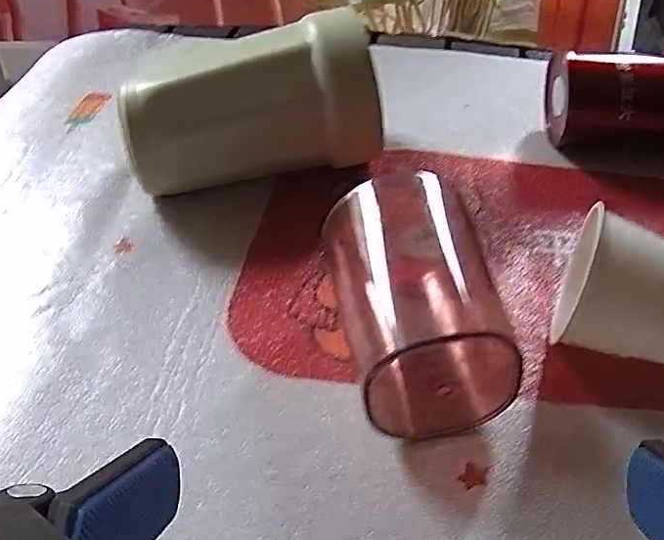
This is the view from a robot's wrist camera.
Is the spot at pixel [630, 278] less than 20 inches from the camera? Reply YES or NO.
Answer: YES
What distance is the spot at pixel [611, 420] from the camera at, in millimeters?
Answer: Around 290 millimeters
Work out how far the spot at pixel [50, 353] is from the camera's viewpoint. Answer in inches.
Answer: Around 12.9 inches
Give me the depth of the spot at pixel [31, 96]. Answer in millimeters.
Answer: Around 516 millimeters
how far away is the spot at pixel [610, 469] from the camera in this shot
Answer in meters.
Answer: Around 0.273 meters
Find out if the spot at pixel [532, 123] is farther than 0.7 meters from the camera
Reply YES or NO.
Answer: NO
